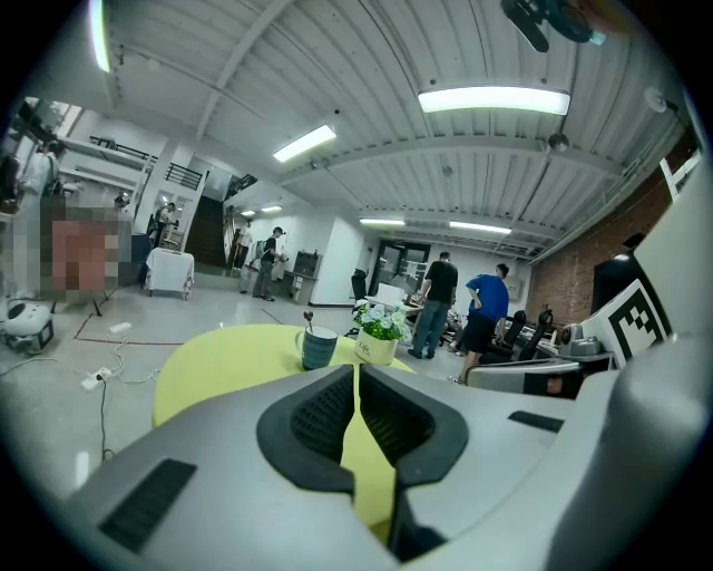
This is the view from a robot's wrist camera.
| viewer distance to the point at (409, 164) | 2.43 m |
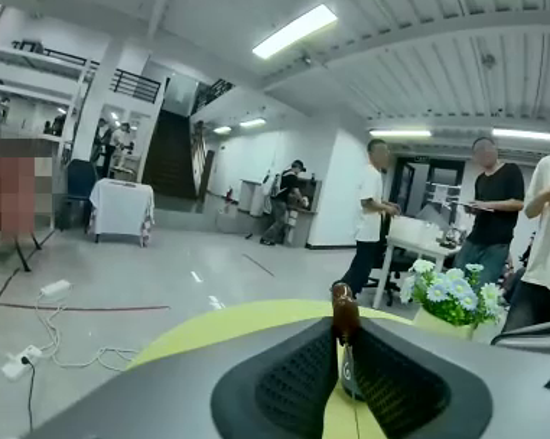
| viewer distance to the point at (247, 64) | 3.48 m |
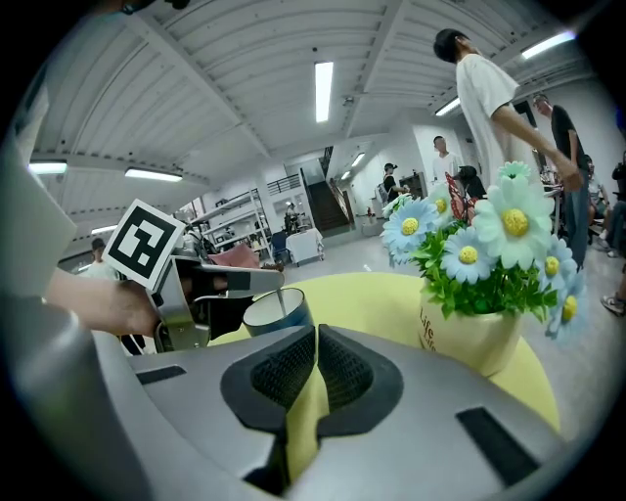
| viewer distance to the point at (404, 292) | 0.27 m |
